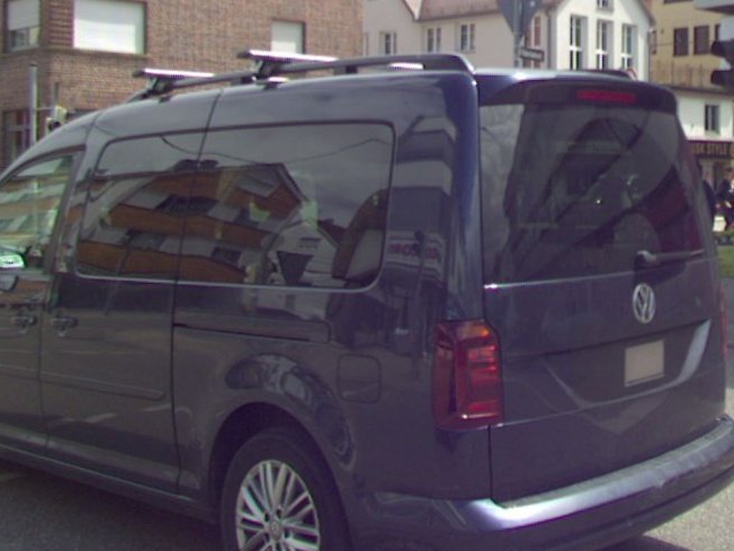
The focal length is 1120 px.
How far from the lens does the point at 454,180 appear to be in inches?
207

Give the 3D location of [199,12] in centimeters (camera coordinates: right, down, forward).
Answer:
(-467, -727, 3208)

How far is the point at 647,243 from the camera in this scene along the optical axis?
2.84 meters

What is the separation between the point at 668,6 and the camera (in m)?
55.5

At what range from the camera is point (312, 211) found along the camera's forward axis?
3.75 m

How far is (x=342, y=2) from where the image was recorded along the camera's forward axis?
117 feet

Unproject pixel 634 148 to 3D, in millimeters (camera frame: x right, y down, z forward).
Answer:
(695, -316, 2835)

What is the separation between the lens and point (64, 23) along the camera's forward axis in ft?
96.8

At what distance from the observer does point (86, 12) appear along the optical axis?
3006cm

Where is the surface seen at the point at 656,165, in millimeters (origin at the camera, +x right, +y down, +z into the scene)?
(769, -280, 2893)

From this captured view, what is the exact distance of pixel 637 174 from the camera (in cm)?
281

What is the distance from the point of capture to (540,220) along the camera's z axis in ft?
11.0
